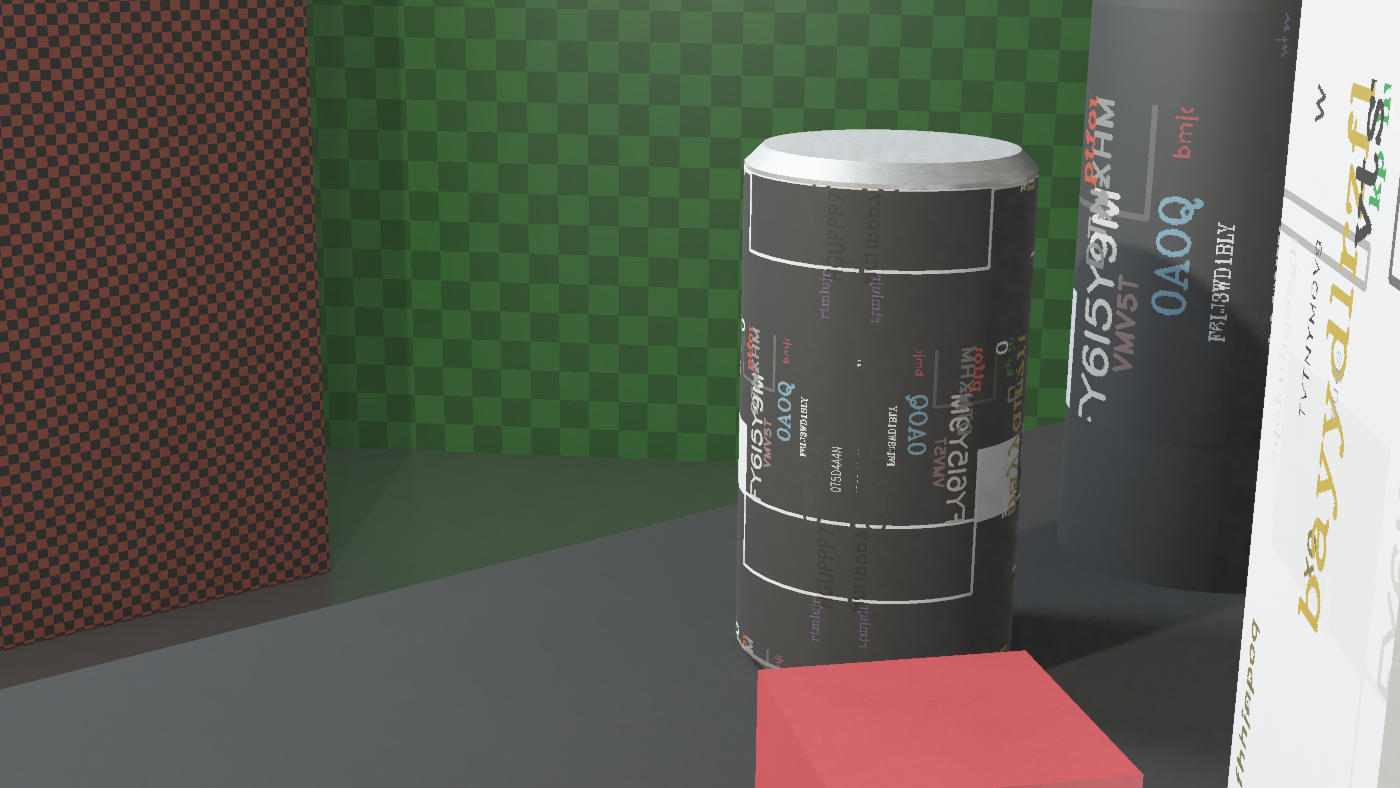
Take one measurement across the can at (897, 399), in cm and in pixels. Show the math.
Physical size ≈ 6.4 cm
Opposite edges: (740, 397), (1024, 402)
Size in the image = √((1024 - 740)² + (402 - 397)²) = 284 px
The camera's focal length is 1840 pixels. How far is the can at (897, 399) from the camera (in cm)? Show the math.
Depth = focal length · physical size / size in the image = 1840 · 6.4 / 284 = 41.5 cm
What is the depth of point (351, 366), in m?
3.745
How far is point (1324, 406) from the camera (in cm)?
24.5
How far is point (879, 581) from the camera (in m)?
0.407
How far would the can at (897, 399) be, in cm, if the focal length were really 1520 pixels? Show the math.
Depth = focal length · physical size / size in the image = 1520 · 6.4 / 284 = 34.3 cm
